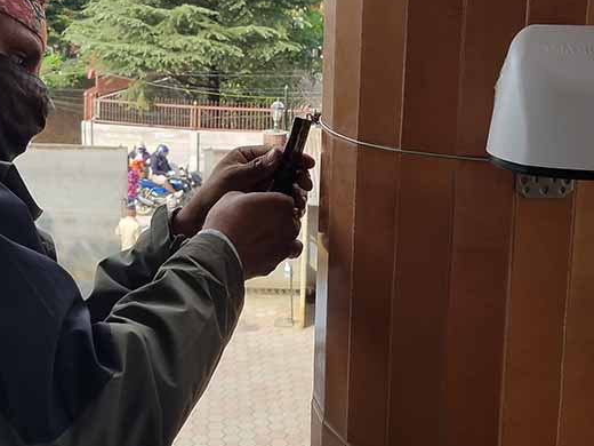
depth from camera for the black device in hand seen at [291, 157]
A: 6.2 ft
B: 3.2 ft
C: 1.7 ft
A
